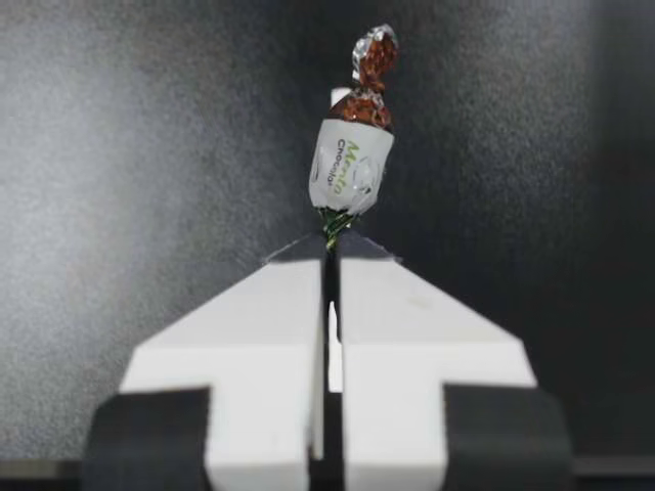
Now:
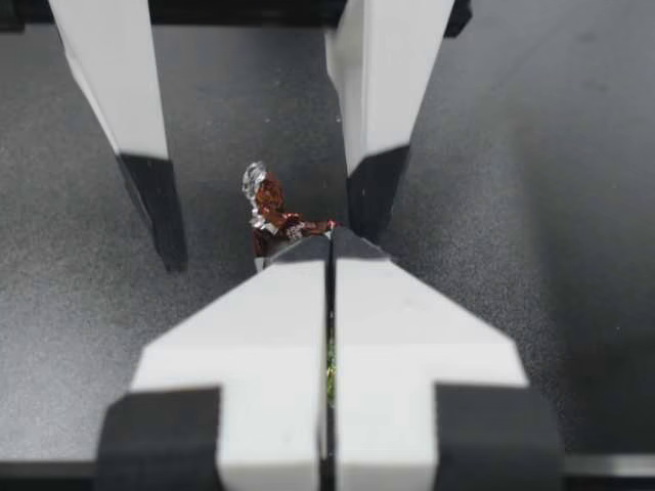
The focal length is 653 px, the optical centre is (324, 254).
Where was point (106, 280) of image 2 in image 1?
[133, 23]
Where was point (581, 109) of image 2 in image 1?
out of view
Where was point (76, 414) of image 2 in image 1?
[110, 164]
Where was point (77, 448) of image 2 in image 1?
[113, 197]
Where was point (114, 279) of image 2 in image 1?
[140, 22]
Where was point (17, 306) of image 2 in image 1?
[39, 44]
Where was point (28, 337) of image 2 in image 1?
[53, 79]
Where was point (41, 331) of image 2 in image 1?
[67, 75]
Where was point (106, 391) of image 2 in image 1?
[139, 143]
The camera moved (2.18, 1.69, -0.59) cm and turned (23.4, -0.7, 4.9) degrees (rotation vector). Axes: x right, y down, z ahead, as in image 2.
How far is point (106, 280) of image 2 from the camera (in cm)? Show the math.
Match in image 1: (133, 23)
Lens distortion: small
With the camera's turn undone = (133, 23) rotated by (-23.4, 0.7, -4.9) degrees = (144, 314)
Shift in x = 144 - 106 = 38 px
Pixels from centre = 144 - 324 = -180 px
Depth = (focal length * move right - pixels from centre * move ahead) / shift = (653 * 2.18 - (-180) * (-0.59)) / 38 = (1423.54 - 106.2) / 38 = 1317.34 / 38 = 34.7 cm
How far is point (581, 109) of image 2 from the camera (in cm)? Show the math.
Match in image 1: out of view, so can't triangulate
Estimated depth ~ 39.0 cm
